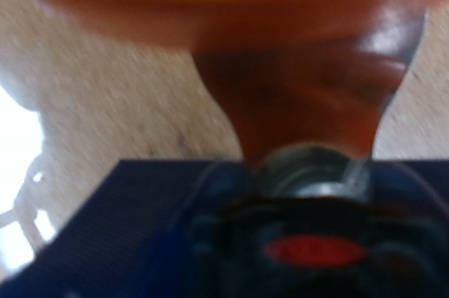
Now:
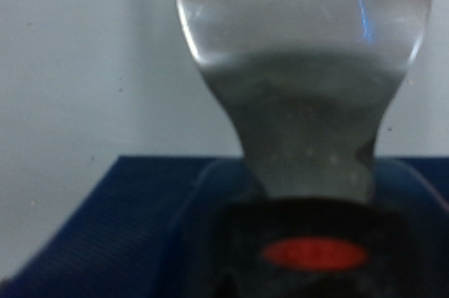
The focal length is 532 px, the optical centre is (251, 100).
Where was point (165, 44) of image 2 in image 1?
out of view
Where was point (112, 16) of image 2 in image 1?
out of view
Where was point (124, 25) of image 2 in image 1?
out of view
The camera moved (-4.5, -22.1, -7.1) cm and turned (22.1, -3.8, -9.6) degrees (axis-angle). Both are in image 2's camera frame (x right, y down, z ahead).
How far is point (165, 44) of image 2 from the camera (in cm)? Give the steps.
Match in image 1: out of view, so can't triangulate
Depth ≈ 16.2 cm
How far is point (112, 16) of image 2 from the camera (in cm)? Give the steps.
Match in image 1: out of view, so can't triangulate
Depth ≈ 16.5 cm
